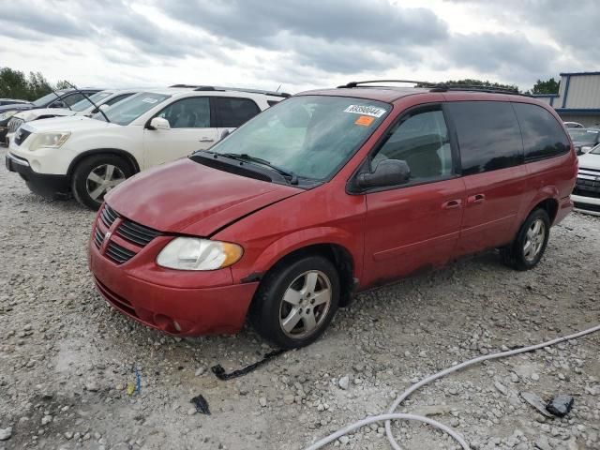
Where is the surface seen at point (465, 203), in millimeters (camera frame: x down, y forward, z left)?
(-171, 4086, -1342)

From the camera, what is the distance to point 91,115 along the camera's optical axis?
26.8 ft

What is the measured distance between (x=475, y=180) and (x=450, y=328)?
1.23 m

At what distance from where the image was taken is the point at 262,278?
3.12m

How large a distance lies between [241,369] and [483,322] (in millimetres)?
2051

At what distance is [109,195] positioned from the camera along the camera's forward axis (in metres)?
3.66

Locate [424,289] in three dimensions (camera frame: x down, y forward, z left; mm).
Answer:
(589, 4625, -1140)

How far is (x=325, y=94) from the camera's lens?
430 cm

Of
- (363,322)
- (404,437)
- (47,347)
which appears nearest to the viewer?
(404,437)

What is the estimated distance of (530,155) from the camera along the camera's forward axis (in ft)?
15.6

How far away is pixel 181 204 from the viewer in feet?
10.3

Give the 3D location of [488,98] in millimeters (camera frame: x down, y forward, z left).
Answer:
(-1142, 4562, -1710)

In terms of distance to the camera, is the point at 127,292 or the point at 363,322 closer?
the point at 127,292

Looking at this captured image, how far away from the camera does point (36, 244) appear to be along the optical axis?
17.0 ft

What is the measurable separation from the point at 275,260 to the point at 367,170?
96cm

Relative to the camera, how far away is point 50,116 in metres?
10.8

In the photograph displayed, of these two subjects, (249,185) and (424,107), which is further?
(424,107)

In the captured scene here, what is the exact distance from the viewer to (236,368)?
3230 millimetres

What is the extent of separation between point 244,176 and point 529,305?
283cm

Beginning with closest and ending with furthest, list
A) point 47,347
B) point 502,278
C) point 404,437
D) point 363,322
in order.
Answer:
1. point 404,437
2. point 47,347
3. point 363,322
4. point 502,278

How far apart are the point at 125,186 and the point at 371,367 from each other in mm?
2157

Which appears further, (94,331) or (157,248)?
(94,331)

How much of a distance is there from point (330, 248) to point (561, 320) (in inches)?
87.8
